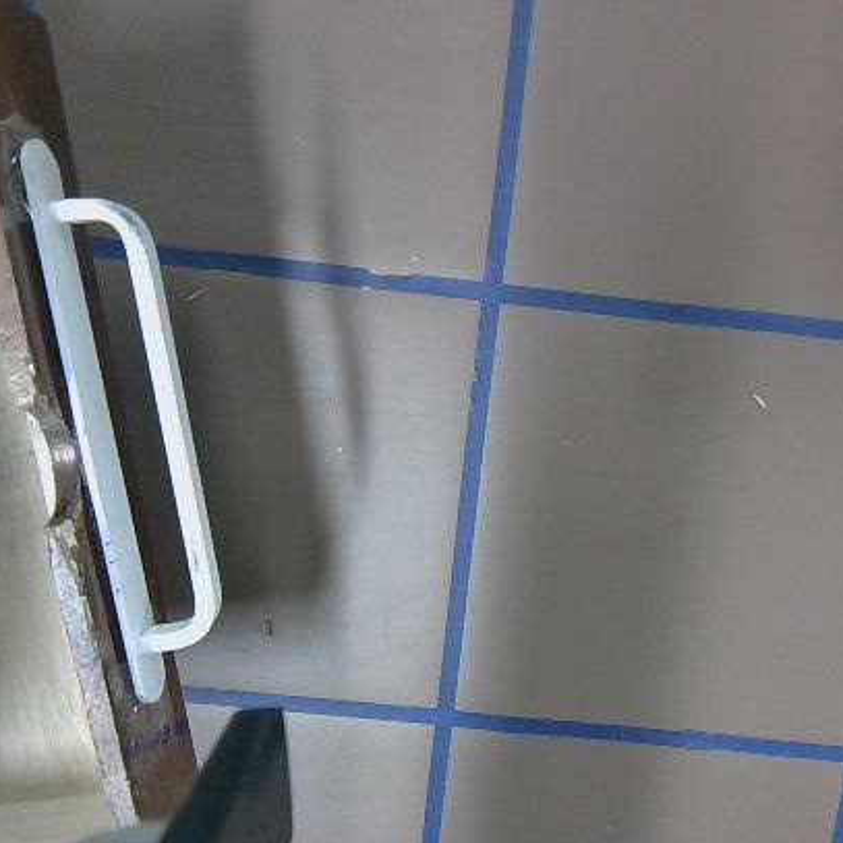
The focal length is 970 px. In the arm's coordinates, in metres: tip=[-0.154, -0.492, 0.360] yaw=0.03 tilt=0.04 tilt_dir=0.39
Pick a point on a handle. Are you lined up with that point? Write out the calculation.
Handle: pixel (56, 212)
Going straight down, the gripper lands at: (518, 438)
Error right in the image ≈ -0.163 m
Error up in the image ≈ 0.102 m
Image right, in the arm's axes = (cos(yaw), sin(yaw)) = (cos(0.03), sin(0.03)) = (1.000, 0.030)
Image up, in the arm's axes = (-sin(yaw), cos(yaw)) = (-0.030, 1.000)
Move = error right × image right + error up × image up = -0.163 × (1.000, 0.030) + 0.102 × (-0.030, 1.000) = (-0.166, 0.097) m
Target = tip + move = (-0.154, -0.492) + (-0.166, 0.097) = (-0.320, -0.395) m
Distance to move = √((-0.166)² + 0.097²) = 0.192 m
Lined up (within 0.02 m)? 0.192 ≥ 0.02, so no
